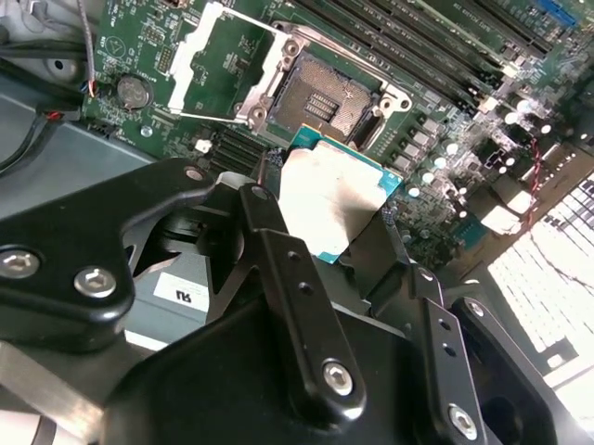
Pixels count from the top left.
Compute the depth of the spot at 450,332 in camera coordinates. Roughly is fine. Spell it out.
Nine centimetres
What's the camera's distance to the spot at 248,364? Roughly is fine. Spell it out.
Six centimetres
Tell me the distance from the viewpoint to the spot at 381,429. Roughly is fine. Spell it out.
Seven centimetres
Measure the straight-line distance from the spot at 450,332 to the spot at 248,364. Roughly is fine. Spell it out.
Five centimetres
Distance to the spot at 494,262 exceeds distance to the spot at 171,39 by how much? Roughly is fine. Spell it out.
Five centimetres
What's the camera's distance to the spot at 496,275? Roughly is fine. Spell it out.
Twenty-six centimetres
